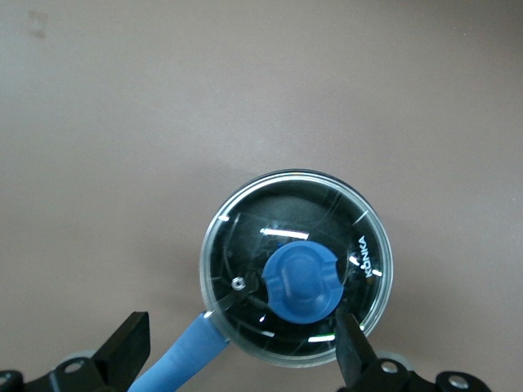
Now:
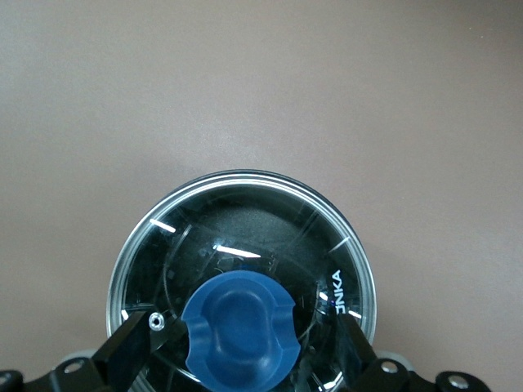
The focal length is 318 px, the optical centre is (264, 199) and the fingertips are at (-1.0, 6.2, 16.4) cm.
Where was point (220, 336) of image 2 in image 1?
[288, 285]
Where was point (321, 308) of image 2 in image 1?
[351, 268]
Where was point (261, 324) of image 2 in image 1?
[316, 274]
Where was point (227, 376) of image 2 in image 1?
[297, 310]
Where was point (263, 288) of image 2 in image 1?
[314, 251]
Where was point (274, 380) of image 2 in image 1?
[328, 310]
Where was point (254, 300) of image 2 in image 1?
[309, 259]
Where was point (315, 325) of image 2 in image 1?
[349, 277]
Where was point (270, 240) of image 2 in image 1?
[307, 219]
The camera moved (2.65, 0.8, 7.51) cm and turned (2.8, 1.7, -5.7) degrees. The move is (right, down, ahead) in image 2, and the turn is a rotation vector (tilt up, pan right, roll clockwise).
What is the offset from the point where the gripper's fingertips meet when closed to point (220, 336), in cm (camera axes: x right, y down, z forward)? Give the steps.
In image 1: (288, 285)
Lens distortion: small
With the camera's turn undone = (288, 285) rotated by (-2.8, -1.7, 5.7) degrees = (269, 303)
Shift in x = 269 - 220 = 49 px
Pixels from centre = 269 - 264 = 5 px
Depth = (focal length · move right - pixels from centre · move ahead) / shift = (318 · 2.65 - 5 · 7.51) / 49 = (842.7 - 37.55) / 49 = 805.15 / 49 = 16.4 cm
Right of the camera = (x - centre x) · depth / focal length = (220 - 264) · 16.4 / 318 = -2.3 cm
Down from the camera = (y - centre y) · depth / focal length = (336 - 199) · 16.4 / 318 = 7.1 cm
Offset = (right, down, depth) - fingertips = (-2.3, 7.1, 16.4) - (-1.0, 6.2, 16.4) = (-1.3, 0.9, 0.0) cm
Between the fingers? yes
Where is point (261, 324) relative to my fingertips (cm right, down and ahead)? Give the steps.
In image 1: (316, 274)
Lens distortion: small
With the camera's turn undone = (316, 274) rotated by (-2.8, -1.7, 5.7) degrees = (298, 295)
Shift in x = 298 - 261 = 37 px
Pixels from centre = 298 - 264 = 34 px
Depth = (focal length · move right - pixels from centre · move ahead) / shift = (318 · 2.65 - 34 · 7.51) / 37 = (842.7 - 255.34) / 37 = 587.36 / 37 = 15.9 cm
Right of the camera = (x - centre x) · depth / focal length = (261 - 264) · 15.9 / 318 = -0.2 cm
Down from the camera = (y - centre y) · depth / focal length = (324 - 199) · 15.9 / 318 = 6.2 cm
Offset = (right, down, depth) - fingertips = (-0.2, 6.2, 15.9) - (-1.0, 6.2, 16.4) = (0.8, 0.0, -0.5) cm
Between the fingers? yes
